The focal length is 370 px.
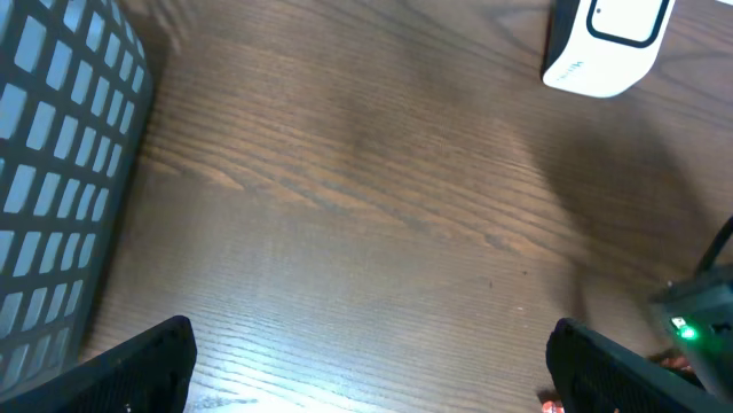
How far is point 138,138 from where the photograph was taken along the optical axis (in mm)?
335

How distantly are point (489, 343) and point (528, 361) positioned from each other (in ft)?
0.144

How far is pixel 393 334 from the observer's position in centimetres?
35.5

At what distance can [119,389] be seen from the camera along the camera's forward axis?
71 millimetres

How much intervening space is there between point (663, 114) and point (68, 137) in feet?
1.821

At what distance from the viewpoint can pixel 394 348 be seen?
0.353 metres

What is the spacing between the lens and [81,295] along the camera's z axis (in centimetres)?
29.5

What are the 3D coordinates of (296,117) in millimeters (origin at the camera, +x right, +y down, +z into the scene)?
(-73, -89, 369)

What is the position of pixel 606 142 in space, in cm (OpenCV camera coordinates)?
(25.8, -7.0, 40.3)

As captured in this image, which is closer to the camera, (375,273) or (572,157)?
(375,273)

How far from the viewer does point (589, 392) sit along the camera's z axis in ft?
0.268

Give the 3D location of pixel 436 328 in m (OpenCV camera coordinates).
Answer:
(0.065, 0.117, 0.360)

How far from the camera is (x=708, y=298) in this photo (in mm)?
147

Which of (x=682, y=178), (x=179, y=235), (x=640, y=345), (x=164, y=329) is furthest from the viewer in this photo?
(x=682, y=178)

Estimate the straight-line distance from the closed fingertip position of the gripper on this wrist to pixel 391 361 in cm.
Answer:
28.1

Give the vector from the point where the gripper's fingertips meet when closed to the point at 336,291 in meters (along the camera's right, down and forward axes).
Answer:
(-0.031, 0.046, 0.258)

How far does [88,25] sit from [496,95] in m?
0.352

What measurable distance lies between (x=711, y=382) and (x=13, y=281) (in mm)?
348

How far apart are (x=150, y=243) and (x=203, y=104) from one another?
140mm

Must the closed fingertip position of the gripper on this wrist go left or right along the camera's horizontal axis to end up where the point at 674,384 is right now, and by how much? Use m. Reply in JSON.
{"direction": "right", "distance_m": 0.052}

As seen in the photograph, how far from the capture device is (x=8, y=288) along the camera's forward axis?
208mm

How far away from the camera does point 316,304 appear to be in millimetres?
350

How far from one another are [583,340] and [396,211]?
28.9 centimetres

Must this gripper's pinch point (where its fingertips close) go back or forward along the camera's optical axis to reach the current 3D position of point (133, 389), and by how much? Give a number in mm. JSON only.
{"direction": "back", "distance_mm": 21}

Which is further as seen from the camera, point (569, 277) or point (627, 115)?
point (627, 115)

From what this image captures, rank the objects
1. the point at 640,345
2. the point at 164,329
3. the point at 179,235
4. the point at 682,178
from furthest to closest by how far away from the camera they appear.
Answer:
1. the point at 682,178
2. the point at 640,345
3. the point at 179,235
4. the point at 164,329
